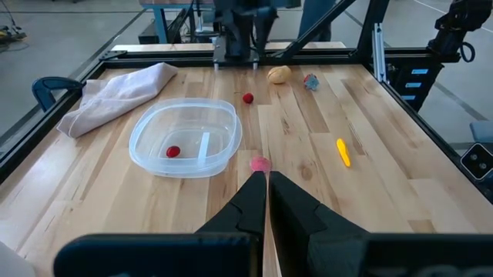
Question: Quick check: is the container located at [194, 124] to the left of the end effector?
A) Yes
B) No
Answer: A

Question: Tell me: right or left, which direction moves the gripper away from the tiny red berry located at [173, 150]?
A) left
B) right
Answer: B

